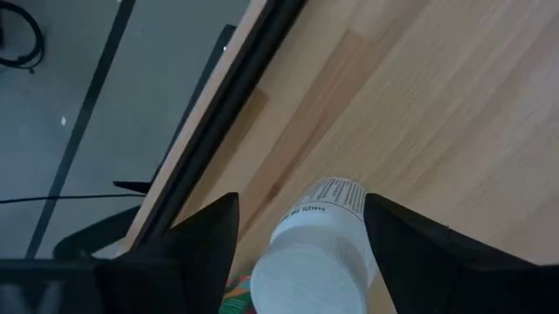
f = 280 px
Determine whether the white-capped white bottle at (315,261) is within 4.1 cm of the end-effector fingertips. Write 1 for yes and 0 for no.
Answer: 1
